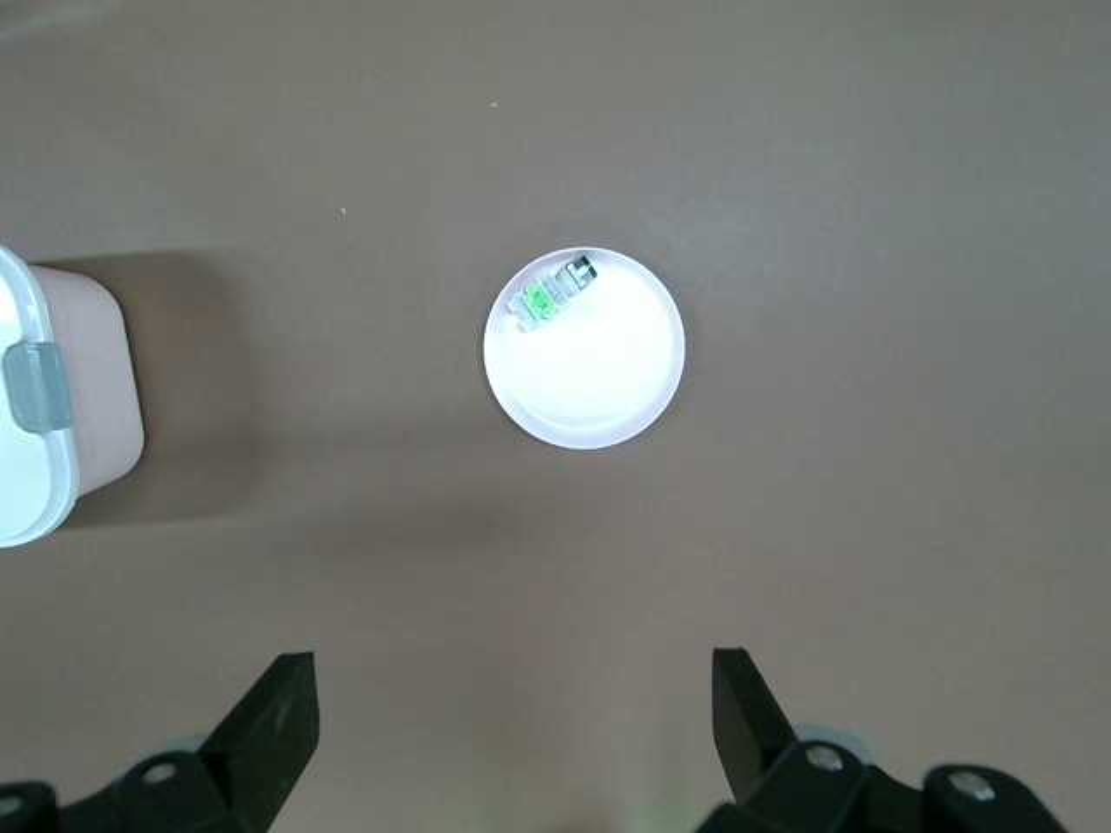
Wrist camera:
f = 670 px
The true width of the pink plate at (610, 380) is 7.3 inches.
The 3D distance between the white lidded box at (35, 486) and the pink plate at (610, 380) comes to 18.5 inches.
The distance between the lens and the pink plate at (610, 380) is 25.0 inches.
